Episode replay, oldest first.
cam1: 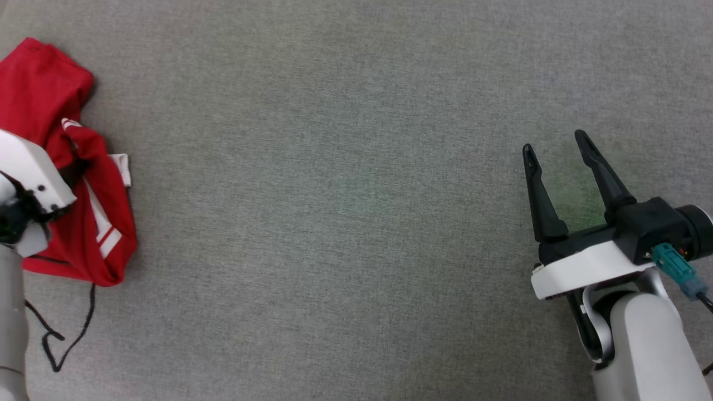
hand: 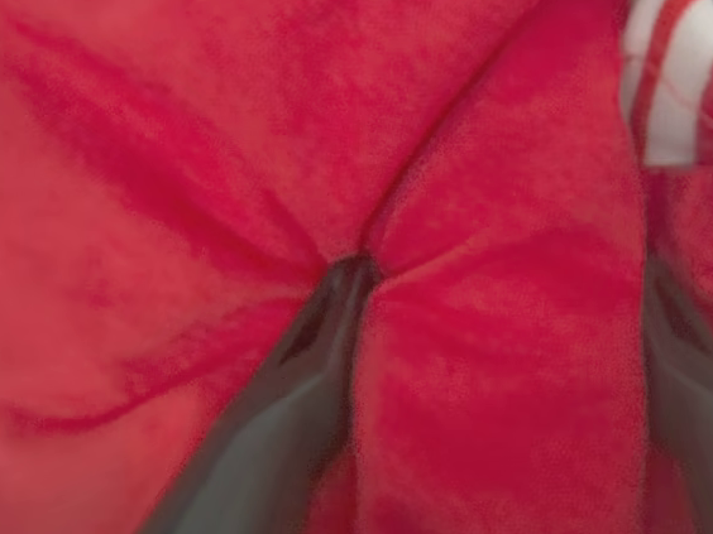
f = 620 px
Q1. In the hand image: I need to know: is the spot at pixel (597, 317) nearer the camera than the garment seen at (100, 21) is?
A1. yes

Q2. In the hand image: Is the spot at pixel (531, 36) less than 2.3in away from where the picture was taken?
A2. no

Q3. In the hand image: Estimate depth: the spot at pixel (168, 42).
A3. 4.5in

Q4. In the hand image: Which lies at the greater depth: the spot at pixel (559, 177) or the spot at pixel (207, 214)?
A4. the spot at pixel (207, 214)

